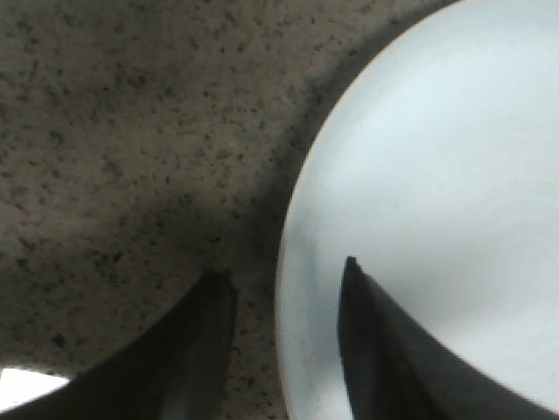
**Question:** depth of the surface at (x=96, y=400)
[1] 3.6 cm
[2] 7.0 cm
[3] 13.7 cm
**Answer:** [2] 7.0 cm

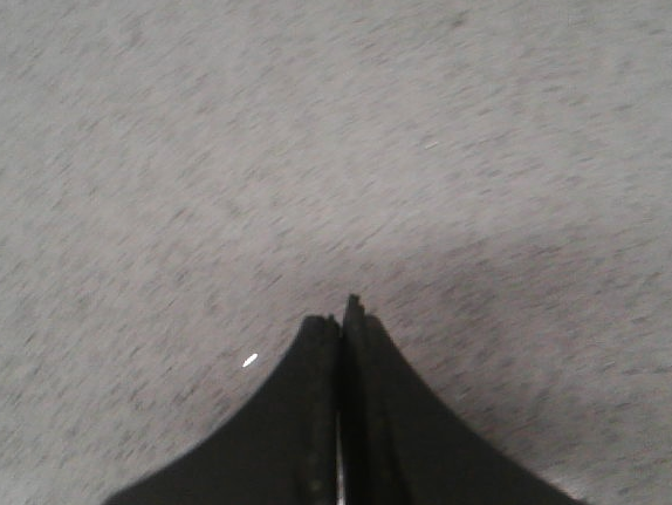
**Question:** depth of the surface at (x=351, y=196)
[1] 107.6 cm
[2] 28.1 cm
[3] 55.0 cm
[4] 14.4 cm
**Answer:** [2] 28.1 cm

